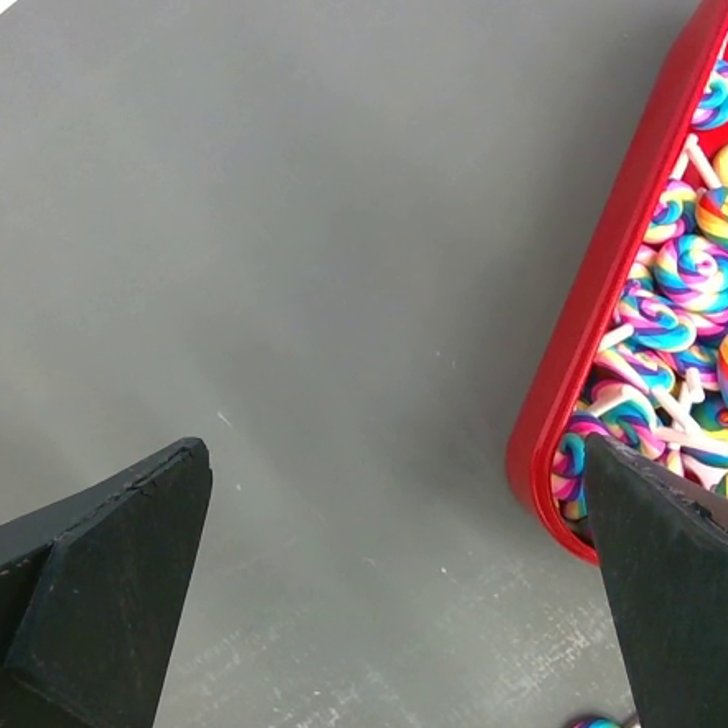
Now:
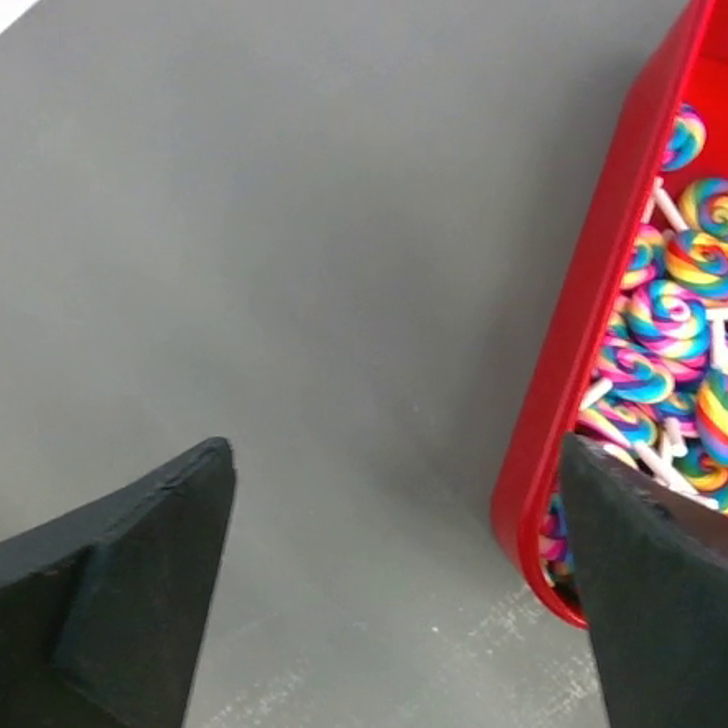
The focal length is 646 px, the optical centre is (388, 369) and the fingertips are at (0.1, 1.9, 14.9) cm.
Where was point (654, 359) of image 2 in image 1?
[678, 311]
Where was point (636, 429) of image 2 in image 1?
[655, 374]
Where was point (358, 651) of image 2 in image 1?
[366, 587]
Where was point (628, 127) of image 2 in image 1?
[666, 81]
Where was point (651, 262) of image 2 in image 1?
[681, 217]
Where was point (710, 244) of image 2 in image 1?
out of view
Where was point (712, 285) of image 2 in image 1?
out of view
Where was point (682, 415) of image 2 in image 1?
[703, 367]
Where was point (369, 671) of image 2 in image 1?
[376, 607]
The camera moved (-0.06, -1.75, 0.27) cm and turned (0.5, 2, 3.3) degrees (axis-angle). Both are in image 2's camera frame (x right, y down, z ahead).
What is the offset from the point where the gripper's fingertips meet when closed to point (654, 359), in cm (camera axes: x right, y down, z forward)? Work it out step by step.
Match in image 1: (678, 311)
Lens distortion: small
Without the rotation = (678, 311) rotated by (-0.5, -2, -3.3) degrees = (648, 302)
Parallax in y = 302 − 359 = -57 px
Pixels from centre = 302 − 369 = -67 px
Depth = (focal length × move down − pixels from centre × move ahead) / parallax = (646 × (-1.75) − (-67) × 0.27) / (-57) = (-1130.5 − (-18.09)) / (-57) = -1112.41 / (-57) = 19.5 cm
Right of the camera = (x − centre x) × depth / focal length = (654 − 388) × 19.5 / 646 = 8.0 cm
Down from the camera = (y − centre y) × depth / focal length = (359 − 369) × 19.5 / 646 = -0.3 cm
From the fingertips = (right, down, depth) − fingertips = (8.0, -0.3, 19.5) − (0.1, 1.9, 14.9) = (7.9, -2.2, 4.6) cm
Would closing now pinch that exact spot? no
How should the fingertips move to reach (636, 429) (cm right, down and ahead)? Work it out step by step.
Match in image 1: (655, 374)
Lens distortion: small
Without the rotation = (655, 374) rotated by (-0.5, -2, -3.3) degrees = (629, 365)
Parallax in y = 365 − 429 = -64 px
Pixels from centre = 365 − 369 = -4 px
Depth = (focal length × move down − pixels from centre × move ahead) / parallax = (646 × (-1.75) − (-4) × 0.27) / (-64) = (-1130.5 − (-1.08)) / (-64) = -1129.42 / (-64) = 17.6 cm
Right of the camera = (x − centre x) × depth / focal length = (636 − 388) × 17.6 / 646 = 6.8 cm
Down from the camera = (y − centre y) × depth / focal length = (429 − 369) × 17.6 / 646 = 1.6 cm
From the fingertips = (right, down, depth) − fingertips = (6.8, 1.6, 17.6) − (0.1, 1.9, 14.9) = (6.7, -0.3, 2.7) cm
Would closing now pinch that exact spot? no
